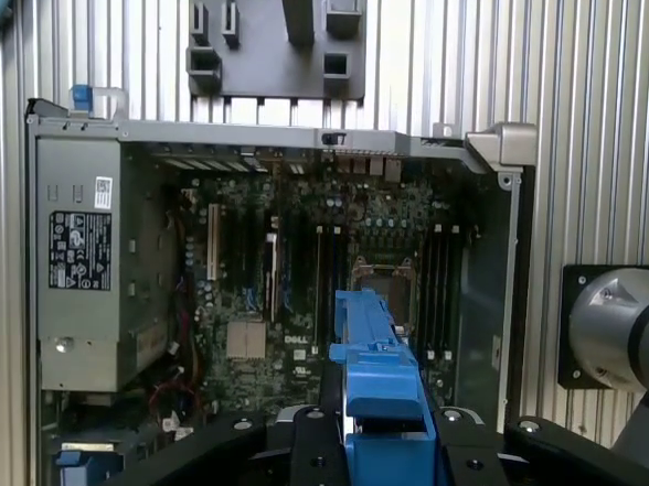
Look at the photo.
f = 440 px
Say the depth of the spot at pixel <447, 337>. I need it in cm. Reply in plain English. The spot at pixel <447, 337> sits 51.8 cm from the camera.
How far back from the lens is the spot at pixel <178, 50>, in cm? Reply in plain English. Measured from the camera, the spot at pixel <178, 50> is 51.9 cm away.
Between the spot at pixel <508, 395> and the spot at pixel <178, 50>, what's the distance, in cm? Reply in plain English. Straight-line distance, the spot at pixel <508, 395> to the spot at pixel <178, 50>: 51.1 cm.
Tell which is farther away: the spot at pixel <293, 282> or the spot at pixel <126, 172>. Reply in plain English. From the camera's viewpoint, the farther of the spot at pixel <293, 282> and the spot at pixel <126, 172> is the spot at pixel <293, 282>.
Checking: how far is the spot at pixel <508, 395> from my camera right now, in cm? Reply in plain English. From where the picture was taken, the spot at pixel <508, 395> is about 37.6 cm away.
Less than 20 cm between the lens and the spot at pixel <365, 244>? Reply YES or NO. NO
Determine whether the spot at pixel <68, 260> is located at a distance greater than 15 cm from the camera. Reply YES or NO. YES
